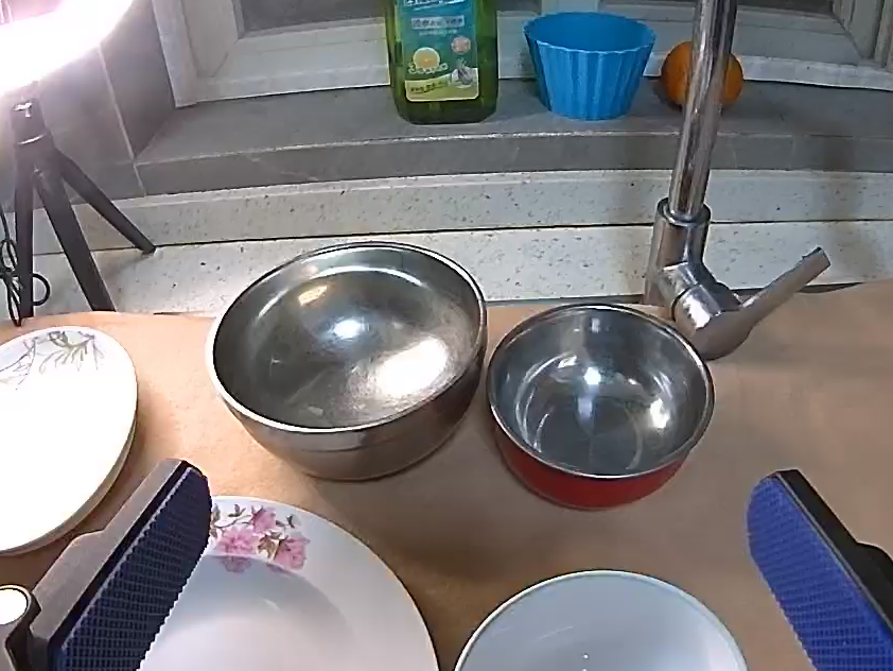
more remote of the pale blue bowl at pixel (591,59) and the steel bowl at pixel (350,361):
pale blue bowl
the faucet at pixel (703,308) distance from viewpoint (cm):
37.6
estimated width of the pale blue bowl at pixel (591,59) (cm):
9.3
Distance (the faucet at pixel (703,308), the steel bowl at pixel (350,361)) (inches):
8.3
